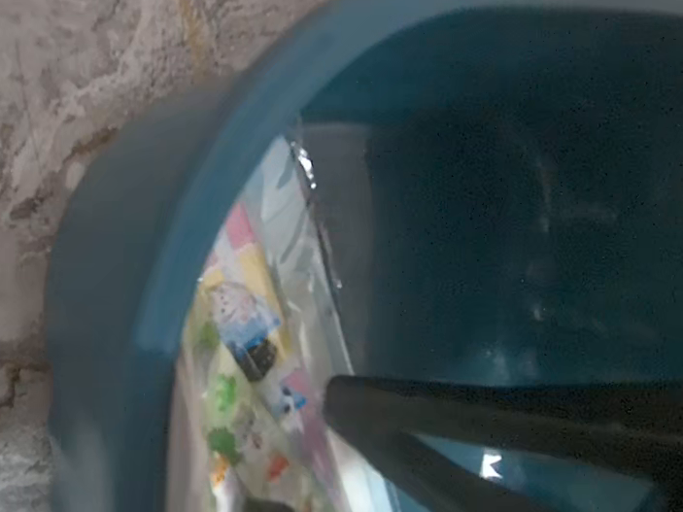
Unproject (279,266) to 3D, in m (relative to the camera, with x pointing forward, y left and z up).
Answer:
(0.140, 0.014, -0.002)

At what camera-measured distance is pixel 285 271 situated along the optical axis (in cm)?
14.1

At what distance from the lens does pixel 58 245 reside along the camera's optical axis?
0.114 meters

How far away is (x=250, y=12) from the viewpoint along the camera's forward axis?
0.139 metres

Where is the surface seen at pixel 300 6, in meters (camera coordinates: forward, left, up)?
(0.147, 0.010, 0.050)

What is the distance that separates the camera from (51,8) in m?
0.110

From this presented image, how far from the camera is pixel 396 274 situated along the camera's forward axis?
170 mm

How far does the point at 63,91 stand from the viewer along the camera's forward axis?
0.114 metres

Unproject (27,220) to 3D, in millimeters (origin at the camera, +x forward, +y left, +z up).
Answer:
(113, 58, 7)

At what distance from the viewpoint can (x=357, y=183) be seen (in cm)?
15.6

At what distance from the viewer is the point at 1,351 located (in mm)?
112

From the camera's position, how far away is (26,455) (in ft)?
0.390
